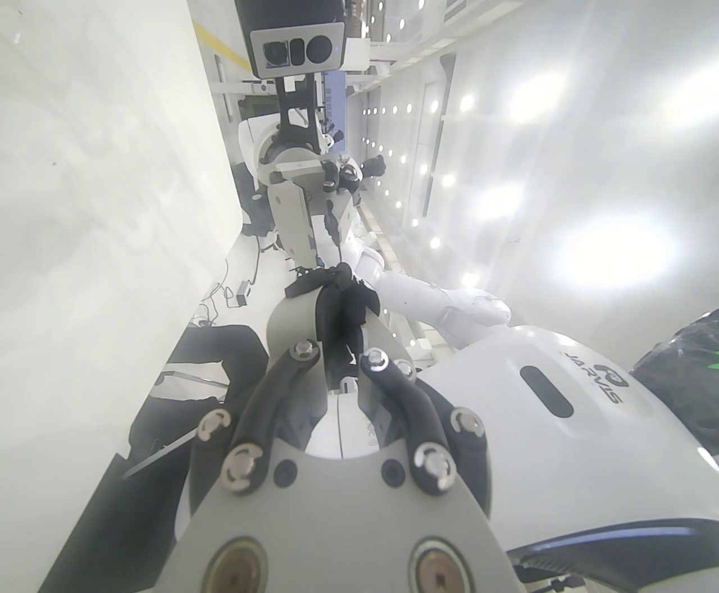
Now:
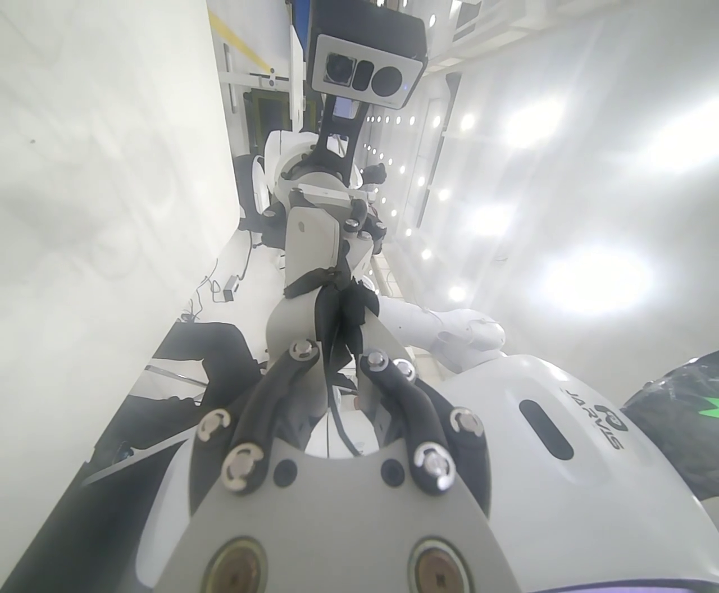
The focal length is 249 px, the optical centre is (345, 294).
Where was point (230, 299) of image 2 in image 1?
[243, 303]
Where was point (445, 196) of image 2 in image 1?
[450, 181]
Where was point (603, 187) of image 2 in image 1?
[616, 154]
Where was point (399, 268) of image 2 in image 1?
[408, 260]
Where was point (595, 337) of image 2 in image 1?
[619, 312]
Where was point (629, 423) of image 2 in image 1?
[631, 379]
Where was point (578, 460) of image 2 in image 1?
[578, 416]
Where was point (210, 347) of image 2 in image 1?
[226, 348]
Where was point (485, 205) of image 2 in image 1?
[491, 187]
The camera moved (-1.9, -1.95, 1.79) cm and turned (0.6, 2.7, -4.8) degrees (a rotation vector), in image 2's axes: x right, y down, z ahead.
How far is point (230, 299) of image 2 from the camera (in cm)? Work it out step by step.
Same point in image 1: (243, 303)
Lens distortion: small
Without the rotation = (243, 303) rotated by (-0.6, -2.7, 4.8) degrees = (228, 297)
Disparity in x = 228 - 230 = -2 px, too small to triangulate
Depth by eye ≈ 220.6 cm
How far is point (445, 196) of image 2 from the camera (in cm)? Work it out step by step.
Same point in image 1: (450, 181)
Lens distortion: small
Without the rotation = (450, 181) rotated by (-0.6, -2.7, 4.8) degrees = (445, 195)
Disparity in y = 195 - 196 = -1 px, too small to triangulate
Depth by eye ≈ 564.5 cm
